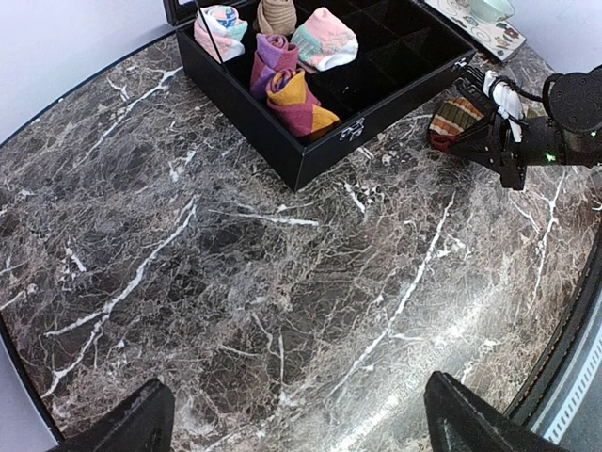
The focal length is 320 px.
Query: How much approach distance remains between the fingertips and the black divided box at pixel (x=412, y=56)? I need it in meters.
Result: That'd be 0.383 meters.
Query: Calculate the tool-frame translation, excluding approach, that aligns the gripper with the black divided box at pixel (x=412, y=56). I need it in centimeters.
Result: The sideways and vertical offset from the gripper's axis to the black divided box at pixel (x=412, y=56) is 16.0 centimeters to the right and 14.7 centimeters up.
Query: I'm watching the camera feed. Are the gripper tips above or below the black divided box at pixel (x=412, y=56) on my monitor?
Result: The gripper tips appear below the black divided box at pixel (x=412, y=56) in the photo.
